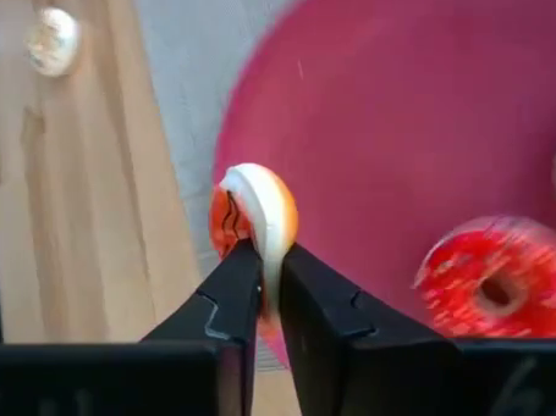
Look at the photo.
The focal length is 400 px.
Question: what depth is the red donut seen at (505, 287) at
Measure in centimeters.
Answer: ~12.7 cm

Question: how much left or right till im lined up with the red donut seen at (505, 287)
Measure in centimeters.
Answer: right by 7.6 cm

